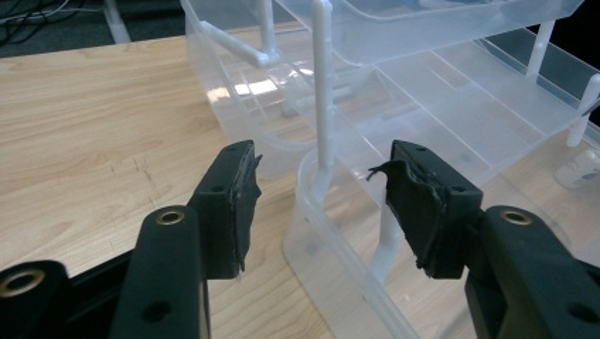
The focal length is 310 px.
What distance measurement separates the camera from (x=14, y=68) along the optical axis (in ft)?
1.13

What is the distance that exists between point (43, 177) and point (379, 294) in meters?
0.30

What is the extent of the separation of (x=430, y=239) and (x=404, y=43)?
116mm

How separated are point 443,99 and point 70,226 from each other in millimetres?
325

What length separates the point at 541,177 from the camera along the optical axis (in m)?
0.41

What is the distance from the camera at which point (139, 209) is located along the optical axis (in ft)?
0.89

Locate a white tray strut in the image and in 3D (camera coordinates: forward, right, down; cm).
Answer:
(321,85), at (16.4, 1.2, -4.5)

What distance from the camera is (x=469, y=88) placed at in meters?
0.27

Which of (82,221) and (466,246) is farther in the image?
(82,221)

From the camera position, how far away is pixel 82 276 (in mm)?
65

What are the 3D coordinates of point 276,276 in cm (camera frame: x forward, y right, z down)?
(25.9, -2.0, 9.0)

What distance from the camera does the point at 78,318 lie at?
6.1cm

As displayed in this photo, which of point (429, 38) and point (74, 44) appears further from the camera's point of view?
point (74, 44)

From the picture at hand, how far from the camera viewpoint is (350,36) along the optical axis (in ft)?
0.48

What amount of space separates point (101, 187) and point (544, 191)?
51.0 cm

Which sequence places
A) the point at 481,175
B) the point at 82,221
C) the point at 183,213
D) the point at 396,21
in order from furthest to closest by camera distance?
the point at 82,221
the point at 481,175
the point at 396,21
the point at 183,213

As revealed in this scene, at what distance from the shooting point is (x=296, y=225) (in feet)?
0.81

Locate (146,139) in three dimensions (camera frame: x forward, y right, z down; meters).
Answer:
(0.319, -0.160, -0.032)
